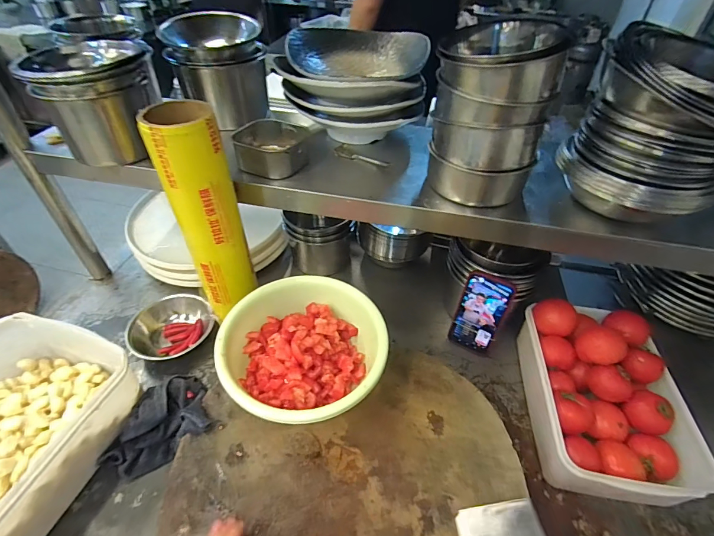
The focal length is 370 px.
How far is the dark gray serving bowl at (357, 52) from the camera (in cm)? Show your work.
Edge pixels: (285, 52), (428, 59)
Physical size: about 25.4 cm
Size in the image = sqrt((428 - 285)^2 + (59 - 52)^2) = 143 px
Depth = focal length * physical size / size in the image = 370 * 25.4 / 143 = 65.7 cm
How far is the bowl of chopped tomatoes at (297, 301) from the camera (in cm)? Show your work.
Edge pixels: (214, 350), (389, 350)
Physical size: about 25.8 cm
Size in the image = 389 - 214 = 175 px
Depth = focal length * physical size / size in the image = 370 * 25.8 / 175 = 54.5 cm
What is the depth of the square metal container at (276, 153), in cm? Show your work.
Edge pixels: (233, 148), (308, 148)
Physical size: about 12.1 cm
Size in the image = 308 - 233 = 75 px
Depth = focal length * physical size / size in the image = 370 * 12.1 / 75 = 59.7 cm
